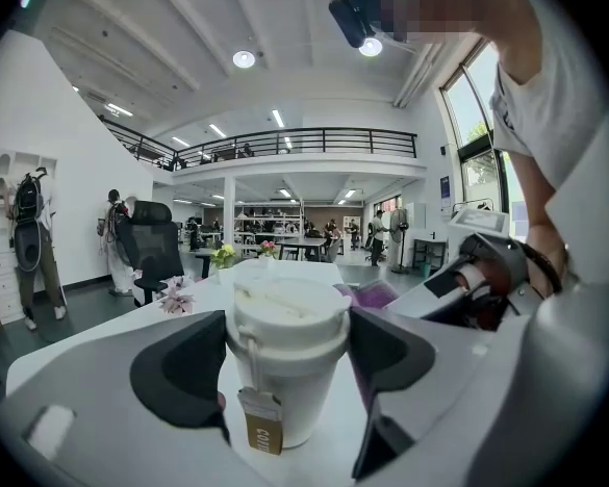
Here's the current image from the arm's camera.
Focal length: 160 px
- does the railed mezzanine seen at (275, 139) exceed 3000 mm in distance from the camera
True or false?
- true
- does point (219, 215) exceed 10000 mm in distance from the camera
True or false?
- false
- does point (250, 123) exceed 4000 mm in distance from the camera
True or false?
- true
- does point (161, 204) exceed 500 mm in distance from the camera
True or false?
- true
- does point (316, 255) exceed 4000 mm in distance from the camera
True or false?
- false
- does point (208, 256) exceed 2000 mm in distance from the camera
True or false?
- false
